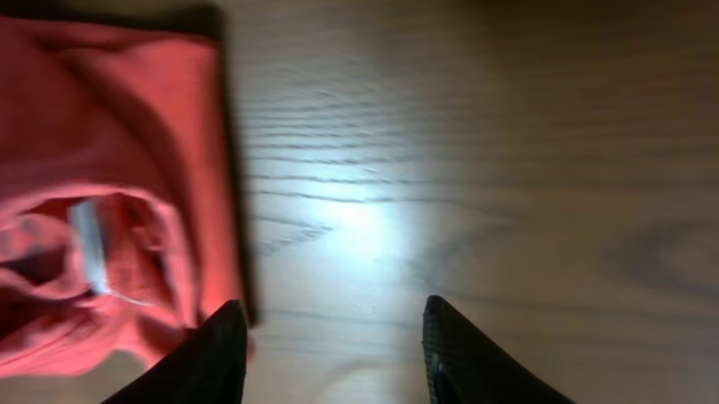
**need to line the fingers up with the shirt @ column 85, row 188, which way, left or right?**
left

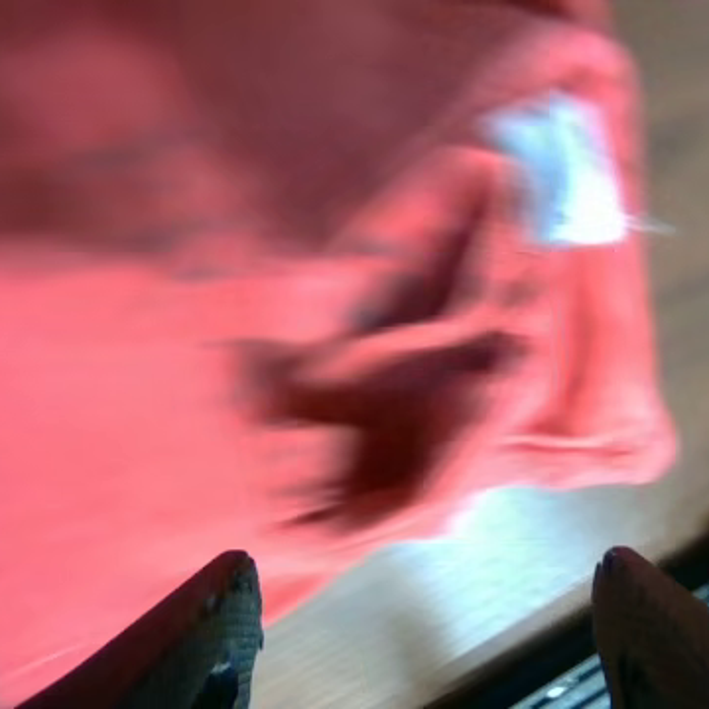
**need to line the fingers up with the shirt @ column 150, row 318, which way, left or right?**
left

